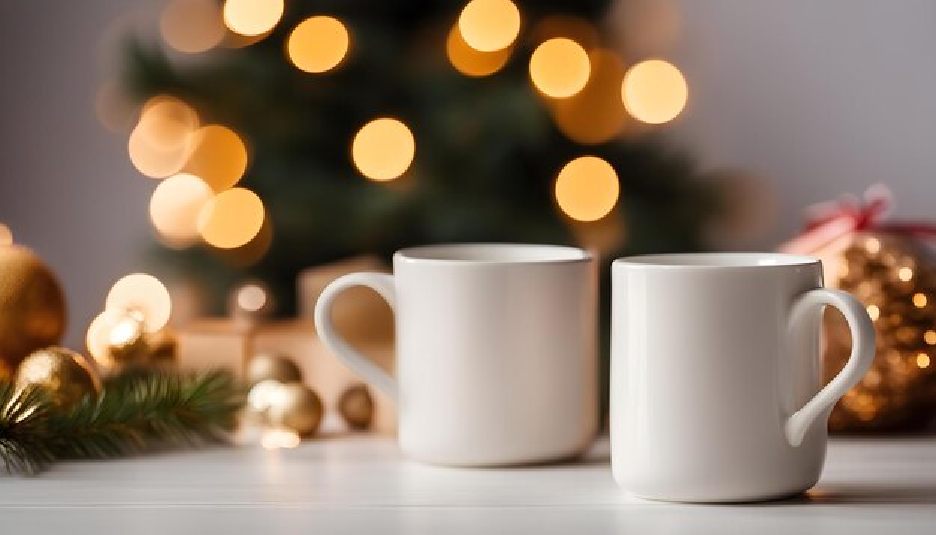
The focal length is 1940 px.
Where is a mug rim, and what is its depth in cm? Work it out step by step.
Pixel: (715, 260)
Endpoints: (612, 263), (820, 260)
Size in pixels = sqrt((820 - 612)**2 + (263 - 260)**2) = 208 px
Actual size ~ 9.1 cm
Depth = focal length * actual size / size in pixels = 1940 * 9.1 / 208 = 84.9 cm
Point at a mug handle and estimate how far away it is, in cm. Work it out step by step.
Pixel: (851, 365)
Endpoints: (797, 446), (847, 293)
Size in pixels = sqrt((847 - 797)**2 + (446 - 293)**2) = 161 px
Actual size ~ 6.5 cm
Depth = focal length * actual size / size in pixels = 1940 * 6.5 / 161 = 78.3 cm
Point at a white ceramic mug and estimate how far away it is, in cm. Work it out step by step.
Pixel: (486, 351)
Endpoints: (325, 292), (597, 393)
Size in pixels = sqrt((597 - 325)**2 + (393 - 292)**2) = 290 px
Actual size ~ 13.1 cm
Depth = focal length * actual size / size in pixels = 1940 * 13.1 / 290 = 87.6 cm
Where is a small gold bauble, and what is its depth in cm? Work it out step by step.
Pixel: (59, 374)
Endpoints: (20, 365), (99, 386)
Size in pixels = sqrt((99 - 20)**2 + (386 - 365)**2) = 82 px
Actual size ~ 3.9 cm
Depth = focal length * actual size / size in pixels = 1940 * 3.9 / 82 = 92.3 cm
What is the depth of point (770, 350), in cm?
79.8
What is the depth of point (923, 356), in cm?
95.3
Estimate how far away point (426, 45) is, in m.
1.309
